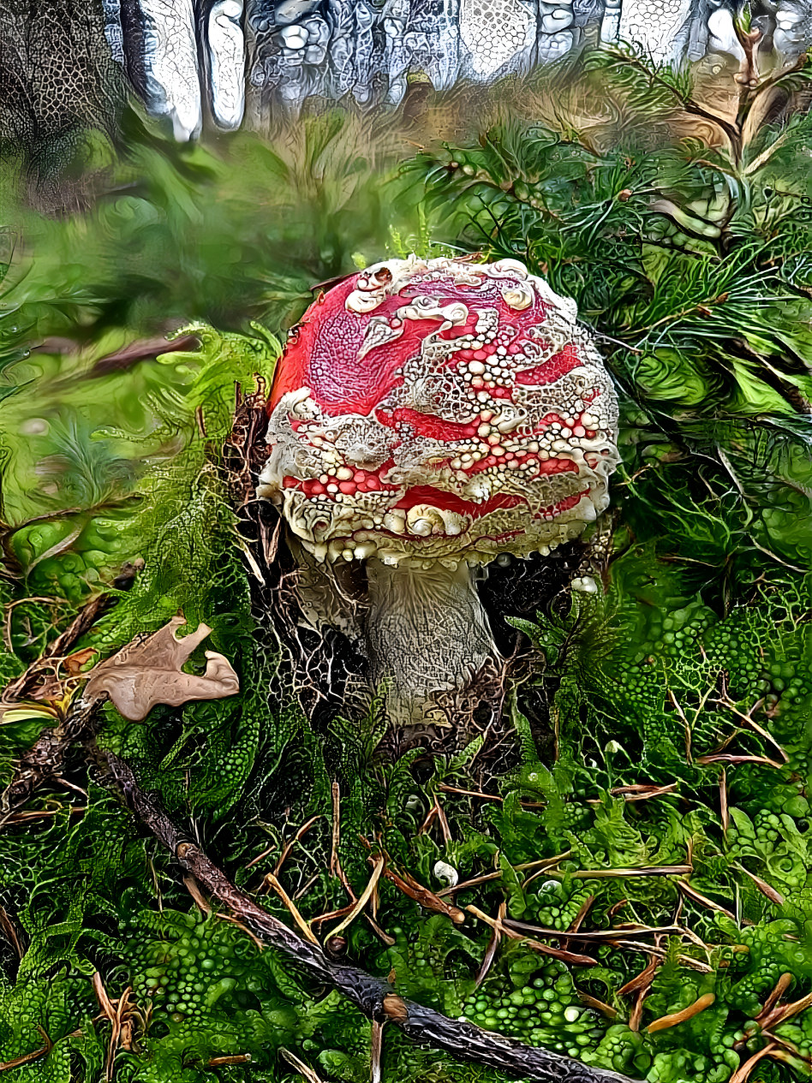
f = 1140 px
required jaw opening for the amanita muscaria mushroom located at (433, 450): 7 cm.
straight-line distance the fallen twig located at (531, 941) to the mushroom stem located at (423, 633): 8 cm.
the mushroom stem located at (423, 633) real width: 3 cm.
Distance (the dead brown leaf located at (160, 673), the amanita muscaria mushroom located at (433, 450)): 8 cm.
